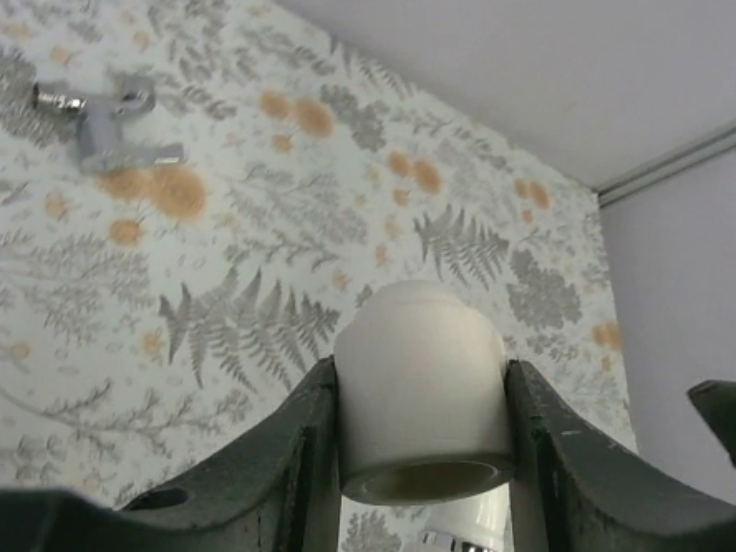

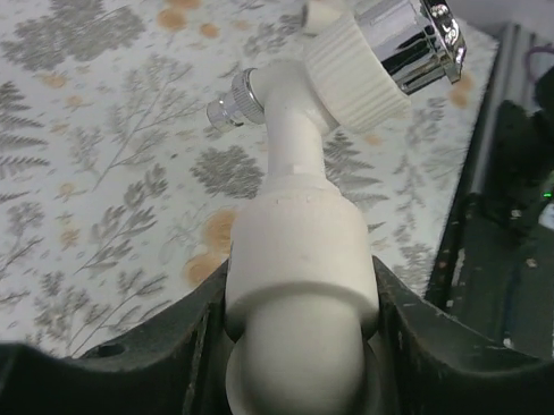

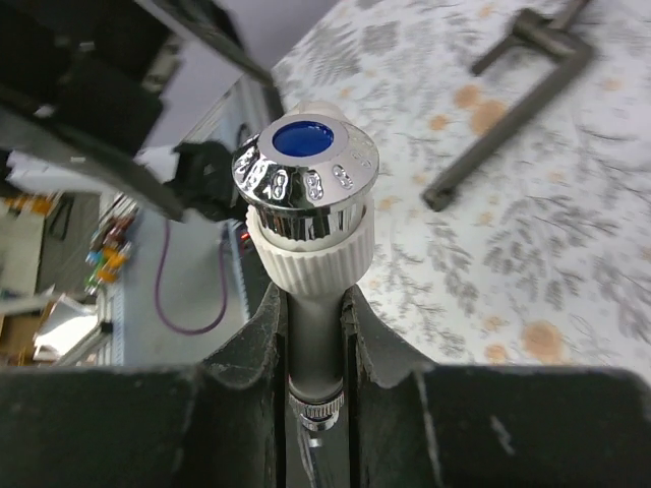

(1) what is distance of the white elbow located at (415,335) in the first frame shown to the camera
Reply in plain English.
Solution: Depth: 12.9 centimeters.
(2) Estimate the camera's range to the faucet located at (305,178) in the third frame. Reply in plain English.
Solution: Roughly 9.3 centimeters from the viewpoint.
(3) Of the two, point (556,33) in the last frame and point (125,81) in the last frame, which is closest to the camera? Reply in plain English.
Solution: Point (125,81) in the last frame is nearer the lens.
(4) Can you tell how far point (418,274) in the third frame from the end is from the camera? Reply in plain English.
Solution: It's 64.9 centimeters away.
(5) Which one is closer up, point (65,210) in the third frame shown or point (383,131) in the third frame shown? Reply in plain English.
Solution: Point (383,131) in the third frame shown, I think.
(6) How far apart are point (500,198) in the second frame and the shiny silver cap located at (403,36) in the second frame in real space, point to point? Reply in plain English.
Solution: About 39.6 centimeters apart.
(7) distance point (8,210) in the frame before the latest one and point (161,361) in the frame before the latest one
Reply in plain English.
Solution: That's roughly 31.5 centimeters.
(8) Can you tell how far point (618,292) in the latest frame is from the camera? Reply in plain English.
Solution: Depth: 29.7 centimeters.
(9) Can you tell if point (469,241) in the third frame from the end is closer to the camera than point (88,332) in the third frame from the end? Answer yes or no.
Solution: No.
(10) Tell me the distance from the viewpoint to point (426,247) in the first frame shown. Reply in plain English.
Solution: Point (426,247) in the first frame shown sits about 67.0 centimeters away.
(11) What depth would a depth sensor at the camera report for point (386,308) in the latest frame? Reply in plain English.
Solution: 42.1 centimeters from the camera.
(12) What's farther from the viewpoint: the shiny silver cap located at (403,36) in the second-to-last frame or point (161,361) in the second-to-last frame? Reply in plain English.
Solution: The farther one is the shiny silver cap located at (403,36) in the second-to-last frame.
